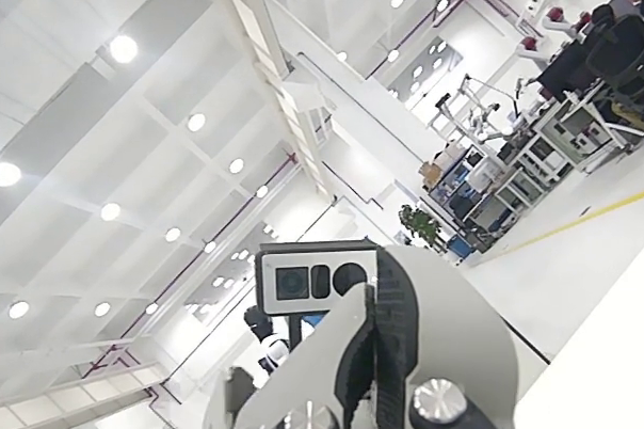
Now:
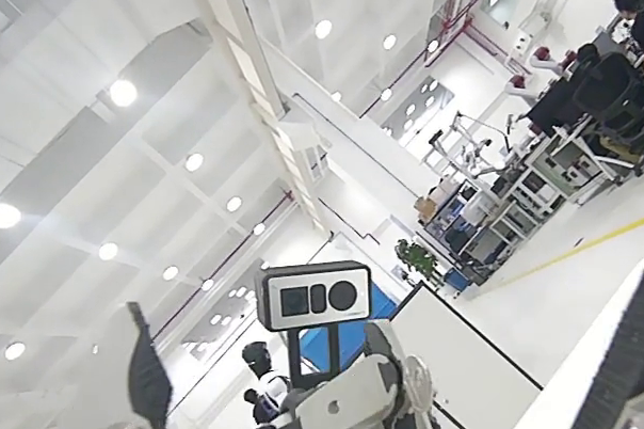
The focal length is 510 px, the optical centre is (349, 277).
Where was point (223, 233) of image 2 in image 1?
[226, 195]
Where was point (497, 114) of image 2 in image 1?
[506, 78]
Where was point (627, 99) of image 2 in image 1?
[641, 64]
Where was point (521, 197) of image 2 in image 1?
[528, 164]
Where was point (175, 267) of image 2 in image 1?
[177, 228]
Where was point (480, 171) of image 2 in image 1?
[487, 136]
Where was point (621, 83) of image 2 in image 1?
[636, 47]
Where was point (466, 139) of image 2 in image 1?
[474, 103]
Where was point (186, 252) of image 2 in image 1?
[188, 214]
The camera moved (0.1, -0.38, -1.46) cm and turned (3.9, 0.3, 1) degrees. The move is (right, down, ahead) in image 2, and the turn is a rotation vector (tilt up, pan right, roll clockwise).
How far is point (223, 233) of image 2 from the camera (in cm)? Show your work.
In image 1: (226, 195)
Lens distortion: small
Corrected for the turn = (226, 195) rotated by (-3.9, -0.3, -1) degrees = (223, 232)
Disparity in y = 232 - 233 = -1 px, too small to triangulate
Depth ≈ 635.5 cm
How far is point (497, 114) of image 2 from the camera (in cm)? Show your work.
In image 1: (506, 78)
Lens distortion: small
Corrected for the turn = (506, 78) rotated by (-3.9, -0.3, -1) degrees = (496, 115)
Disparity in x = 496 - 497 = -1 px, too small to triangulate
Depth ≈ 616.6 cm
